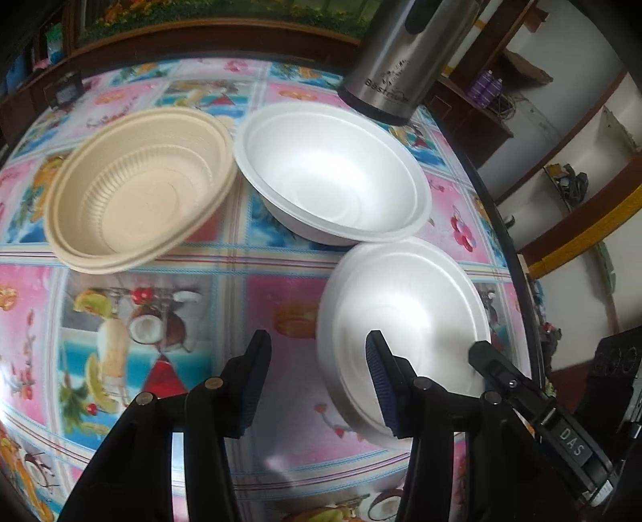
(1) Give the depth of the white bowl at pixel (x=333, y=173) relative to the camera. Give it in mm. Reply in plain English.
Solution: From the lens, the white bowl at pixel (x=333, y=173) is about 211 mm away.
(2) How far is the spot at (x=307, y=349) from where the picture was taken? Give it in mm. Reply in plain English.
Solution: The picture puts the spot at (x=307, y=349) at a depth of 147 mm.
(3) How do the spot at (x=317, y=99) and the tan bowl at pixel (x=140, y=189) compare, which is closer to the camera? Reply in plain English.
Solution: Depth-wise, of the spot at (x=317, y=99) and the tan bowl at pixel (x=140, y=189), the nearer is the tan bowl at pixel (x=140, y=189).
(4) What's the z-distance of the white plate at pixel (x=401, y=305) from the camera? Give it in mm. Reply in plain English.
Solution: In this image, the depth of the white plate at pixel (x=401, y=305) is roughly 169 mm.
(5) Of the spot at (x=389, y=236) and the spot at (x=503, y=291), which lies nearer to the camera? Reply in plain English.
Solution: In this photo, of the spot at (x=389, y=236) and the spot at (x=503, y=291), the one closer to the camera is the spot at (x=389, y=236).
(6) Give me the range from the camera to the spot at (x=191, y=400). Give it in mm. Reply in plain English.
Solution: The distance from the camera to the spot at (x=191, y=400) is 65 mm.
